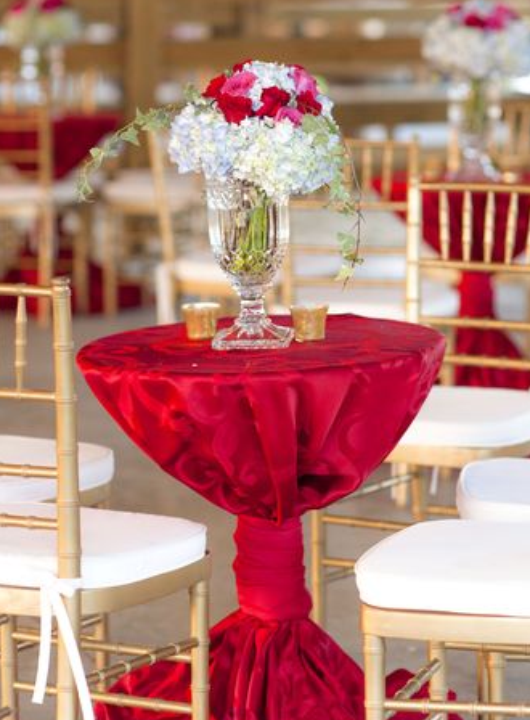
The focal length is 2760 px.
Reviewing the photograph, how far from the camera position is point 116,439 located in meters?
8.65

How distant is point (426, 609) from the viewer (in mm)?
3944

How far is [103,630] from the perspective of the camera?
5282mm

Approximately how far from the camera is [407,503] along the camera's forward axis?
24.4ft

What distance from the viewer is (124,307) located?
41.1 feet

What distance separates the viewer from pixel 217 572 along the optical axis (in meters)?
6.57

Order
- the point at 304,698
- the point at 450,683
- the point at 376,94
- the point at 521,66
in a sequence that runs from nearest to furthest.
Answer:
1. the point at 304,698
2. the point at 450,683
3. the point at 521,66
4. the point at 376,94

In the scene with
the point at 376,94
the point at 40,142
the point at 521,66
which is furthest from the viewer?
the point at 376,94

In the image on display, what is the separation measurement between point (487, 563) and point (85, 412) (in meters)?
5.29

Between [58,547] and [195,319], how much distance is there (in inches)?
33.5

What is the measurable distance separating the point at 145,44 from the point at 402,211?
650 cm

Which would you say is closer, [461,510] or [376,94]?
[461,510]

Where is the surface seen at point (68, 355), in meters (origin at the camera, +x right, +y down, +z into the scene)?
(-0.28, -0.01, 3.96)

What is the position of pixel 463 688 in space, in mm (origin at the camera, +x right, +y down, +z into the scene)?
(393, 651, 5473)

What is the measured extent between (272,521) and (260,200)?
55 centimetres

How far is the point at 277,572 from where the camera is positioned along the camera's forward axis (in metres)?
4.74

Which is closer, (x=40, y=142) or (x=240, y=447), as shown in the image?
(x=240, y=447)

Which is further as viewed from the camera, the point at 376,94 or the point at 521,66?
the point at 376,94

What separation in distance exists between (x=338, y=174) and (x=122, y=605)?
0.89 m

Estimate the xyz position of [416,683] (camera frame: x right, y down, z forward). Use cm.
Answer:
(23, 50, 423)

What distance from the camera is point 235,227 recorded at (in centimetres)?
475

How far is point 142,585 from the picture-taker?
421 cm

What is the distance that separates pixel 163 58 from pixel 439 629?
10254mm
